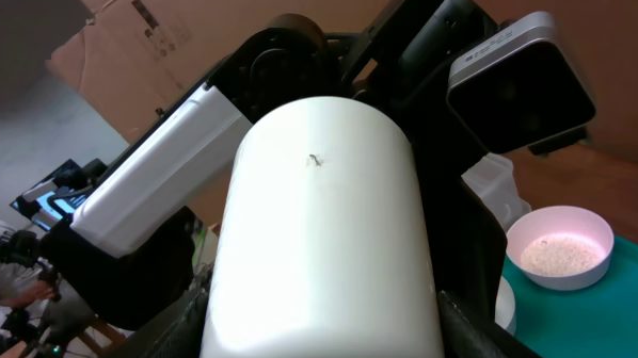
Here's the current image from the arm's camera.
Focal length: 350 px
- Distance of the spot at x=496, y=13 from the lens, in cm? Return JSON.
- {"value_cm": 60.8}
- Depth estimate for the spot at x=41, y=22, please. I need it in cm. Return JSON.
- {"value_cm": 266.9}
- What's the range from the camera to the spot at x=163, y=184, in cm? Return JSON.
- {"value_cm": 25.1}
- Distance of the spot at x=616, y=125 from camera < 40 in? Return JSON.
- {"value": true}
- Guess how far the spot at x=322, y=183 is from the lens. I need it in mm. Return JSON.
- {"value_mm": 90}
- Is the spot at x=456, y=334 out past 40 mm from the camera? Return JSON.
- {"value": true}
